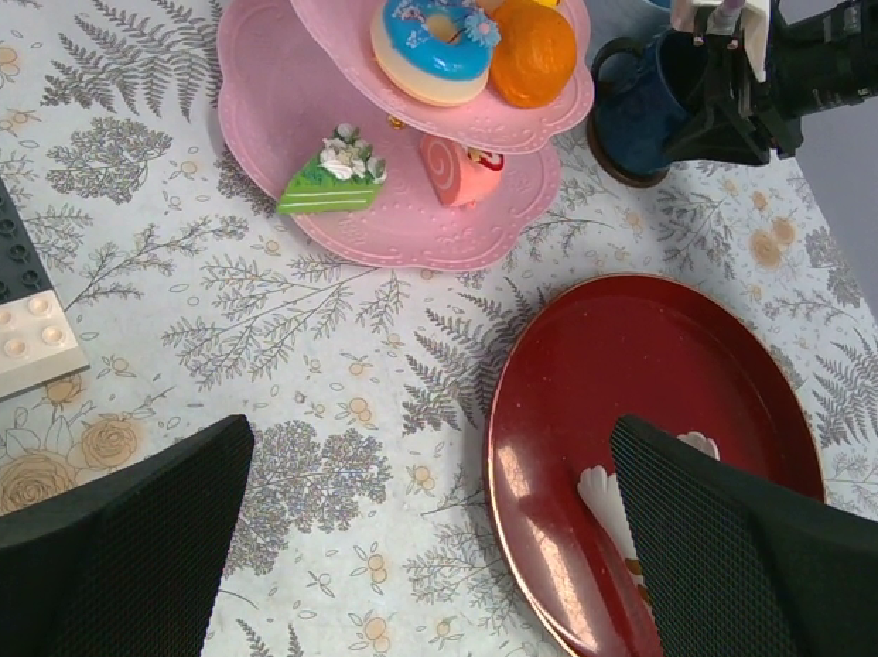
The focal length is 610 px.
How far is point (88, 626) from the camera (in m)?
0.078
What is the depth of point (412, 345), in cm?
41.3
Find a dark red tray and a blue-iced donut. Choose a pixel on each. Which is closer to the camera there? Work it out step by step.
Dark red tray: at (632, 346), depth ≈ 48.1 cm
Blue-iced donut: at (437, 69), depth ≈ 31.6 cm
Compare the depths: 31.6 < 48.1
Closer to the camera: blue-iced donut
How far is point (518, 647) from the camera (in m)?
0.383
